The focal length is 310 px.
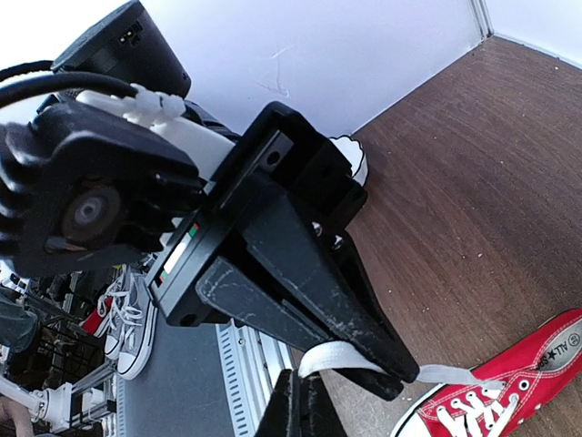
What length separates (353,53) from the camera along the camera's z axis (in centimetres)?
55.6

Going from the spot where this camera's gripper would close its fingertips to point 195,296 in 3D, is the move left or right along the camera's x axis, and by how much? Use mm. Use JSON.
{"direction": "left", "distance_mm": 40}

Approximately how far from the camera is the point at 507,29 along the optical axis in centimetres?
49.8

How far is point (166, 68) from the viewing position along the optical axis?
130 mm

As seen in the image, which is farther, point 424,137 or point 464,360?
point 424,137

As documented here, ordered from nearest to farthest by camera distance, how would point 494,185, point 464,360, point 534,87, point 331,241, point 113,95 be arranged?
point 113,95, point 331,241, point 464,360, point 494,185, point 534,87

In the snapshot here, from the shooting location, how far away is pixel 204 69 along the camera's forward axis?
1.694ft

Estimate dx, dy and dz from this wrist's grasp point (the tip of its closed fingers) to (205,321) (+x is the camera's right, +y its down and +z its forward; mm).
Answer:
(-41, -9, 34)

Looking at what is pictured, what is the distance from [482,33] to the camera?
560 millimetres

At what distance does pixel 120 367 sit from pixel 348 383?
1.678 ft

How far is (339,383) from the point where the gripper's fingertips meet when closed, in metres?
0.305

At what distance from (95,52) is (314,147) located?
104 mm

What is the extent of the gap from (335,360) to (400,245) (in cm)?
35.4

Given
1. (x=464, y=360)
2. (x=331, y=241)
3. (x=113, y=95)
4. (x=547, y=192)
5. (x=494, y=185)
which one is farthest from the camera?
(x=494, y=185)

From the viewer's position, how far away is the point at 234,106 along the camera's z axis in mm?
577

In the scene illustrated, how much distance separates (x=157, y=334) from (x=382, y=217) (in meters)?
0.531

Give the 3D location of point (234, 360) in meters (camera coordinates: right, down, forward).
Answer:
(-0.099, 0.233, 0.456)

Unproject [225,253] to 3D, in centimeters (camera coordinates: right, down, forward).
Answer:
(-2.5, 1.3, 10.8)

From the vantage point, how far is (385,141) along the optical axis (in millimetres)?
542

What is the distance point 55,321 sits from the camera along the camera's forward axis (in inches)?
91.09

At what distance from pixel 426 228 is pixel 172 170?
394 millimetres

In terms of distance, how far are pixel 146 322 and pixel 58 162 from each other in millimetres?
685

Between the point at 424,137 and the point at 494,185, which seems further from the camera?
the point at 424,137

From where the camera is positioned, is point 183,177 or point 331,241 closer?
point 183,177

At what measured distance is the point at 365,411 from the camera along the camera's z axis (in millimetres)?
309

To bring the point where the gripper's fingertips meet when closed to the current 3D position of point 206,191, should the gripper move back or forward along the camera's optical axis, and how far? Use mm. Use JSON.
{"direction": "forward", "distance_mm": 26}

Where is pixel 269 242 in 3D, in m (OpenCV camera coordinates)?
(-0.008, 0.008, 0.098)
